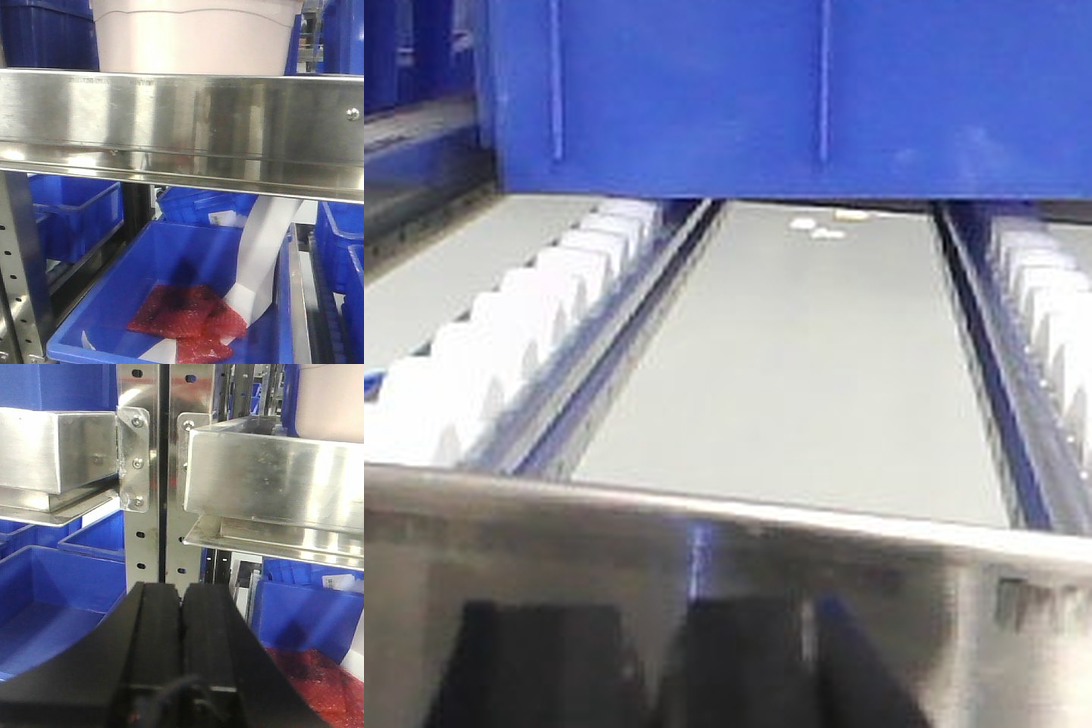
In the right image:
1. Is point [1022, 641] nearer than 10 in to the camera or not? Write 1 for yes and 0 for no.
1
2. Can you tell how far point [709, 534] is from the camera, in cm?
Approximately 16.8 cm
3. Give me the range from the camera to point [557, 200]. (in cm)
Approximately 61.0 cm
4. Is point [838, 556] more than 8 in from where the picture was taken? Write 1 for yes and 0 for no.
0
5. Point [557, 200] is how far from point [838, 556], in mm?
Approximately 459 mm
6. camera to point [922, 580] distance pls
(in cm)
Approximately 16.5 cm
